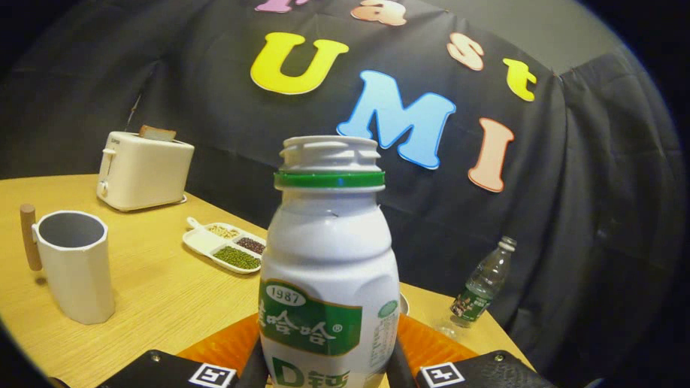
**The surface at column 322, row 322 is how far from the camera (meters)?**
0.068m

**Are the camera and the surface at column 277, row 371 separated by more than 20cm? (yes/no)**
No

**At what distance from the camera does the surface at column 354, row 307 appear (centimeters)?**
7.0cm

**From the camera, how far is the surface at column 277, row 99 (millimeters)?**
767mm

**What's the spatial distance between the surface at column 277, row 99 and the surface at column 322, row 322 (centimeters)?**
84.4cm

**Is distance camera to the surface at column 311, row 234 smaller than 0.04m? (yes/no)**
No

